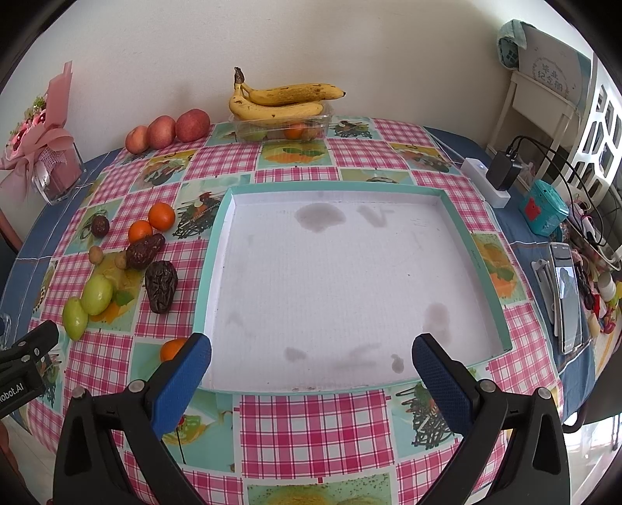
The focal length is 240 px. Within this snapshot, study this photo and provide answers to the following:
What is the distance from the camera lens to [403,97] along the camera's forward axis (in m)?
0.43

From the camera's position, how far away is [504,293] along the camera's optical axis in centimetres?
23.0

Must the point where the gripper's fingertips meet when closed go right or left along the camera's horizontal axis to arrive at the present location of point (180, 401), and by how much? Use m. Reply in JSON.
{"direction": "left", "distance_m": 0.049}

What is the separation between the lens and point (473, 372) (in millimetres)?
181

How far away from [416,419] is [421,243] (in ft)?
0.65

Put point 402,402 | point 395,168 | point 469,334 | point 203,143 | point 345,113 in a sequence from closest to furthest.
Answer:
point 402,402 → point 469,334 → point 395,168 → point 203,143 → point 345,113

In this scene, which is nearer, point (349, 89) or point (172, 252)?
point (172, 252)

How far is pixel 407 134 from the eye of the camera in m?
0.44

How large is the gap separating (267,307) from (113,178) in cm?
46.3

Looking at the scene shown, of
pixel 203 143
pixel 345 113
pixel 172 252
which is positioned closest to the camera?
pixel 172 252

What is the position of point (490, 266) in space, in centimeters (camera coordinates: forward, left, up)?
(25.2, -24.2, 0.0)

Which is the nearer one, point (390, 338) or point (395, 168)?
point (390, 338)

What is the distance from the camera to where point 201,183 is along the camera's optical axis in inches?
12.68

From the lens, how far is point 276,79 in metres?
0.40

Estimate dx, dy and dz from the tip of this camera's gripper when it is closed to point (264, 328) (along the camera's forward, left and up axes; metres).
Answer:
(0.078, 0.042, -0.019)

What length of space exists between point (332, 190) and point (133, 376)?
1.027ft

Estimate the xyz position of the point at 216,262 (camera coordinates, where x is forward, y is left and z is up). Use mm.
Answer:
(235, 97, 5)

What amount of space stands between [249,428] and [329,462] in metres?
0.07

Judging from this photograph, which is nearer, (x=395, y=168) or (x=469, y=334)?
(x=469, y=334)

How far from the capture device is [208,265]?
8.41 inches

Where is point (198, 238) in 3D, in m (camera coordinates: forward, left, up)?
(0.267, 0.135, 0.034)

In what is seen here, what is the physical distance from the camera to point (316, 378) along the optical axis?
185mm

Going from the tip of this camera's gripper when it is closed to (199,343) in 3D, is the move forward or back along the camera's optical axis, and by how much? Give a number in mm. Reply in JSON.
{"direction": "back", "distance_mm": 37}

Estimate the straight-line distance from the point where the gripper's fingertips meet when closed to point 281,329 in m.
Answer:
0.09

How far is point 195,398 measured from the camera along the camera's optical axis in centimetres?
16.8

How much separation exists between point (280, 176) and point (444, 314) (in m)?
0.28

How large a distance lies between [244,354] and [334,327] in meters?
0.08
